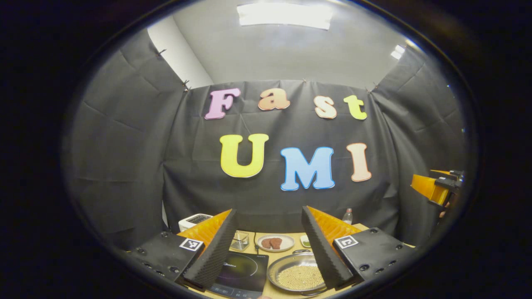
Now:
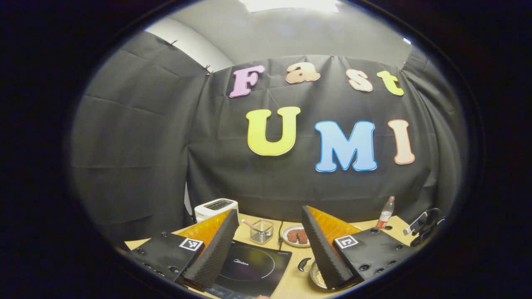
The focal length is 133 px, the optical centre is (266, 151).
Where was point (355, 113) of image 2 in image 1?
[317, 140]
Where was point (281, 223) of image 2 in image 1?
[254, 234]
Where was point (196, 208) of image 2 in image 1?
[179, 222]
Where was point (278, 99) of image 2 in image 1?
[249, 125]
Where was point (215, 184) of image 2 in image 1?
[190, 201]
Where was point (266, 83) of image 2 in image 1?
[240, 107]
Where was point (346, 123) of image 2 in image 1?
[308, 149]
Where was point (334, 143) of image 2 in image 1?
[296, 166]
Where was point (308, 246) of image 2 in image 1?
[282, 250]
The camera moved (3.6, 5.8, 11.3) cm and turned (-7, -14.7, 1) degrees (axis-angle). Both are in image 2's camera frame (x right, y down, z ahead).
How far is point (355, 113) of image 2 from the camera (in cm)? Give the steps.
Same point in image 1: (317, 140)
Lens distortion: too large to triangulate
Estimated depth ≈ 65.5 cm
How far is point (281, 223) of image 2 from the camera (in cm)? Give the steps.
Same point in image 1: (254, 234)
Lens distortion: too large to triangulate
Estimated depth ≈ 67.2 cm
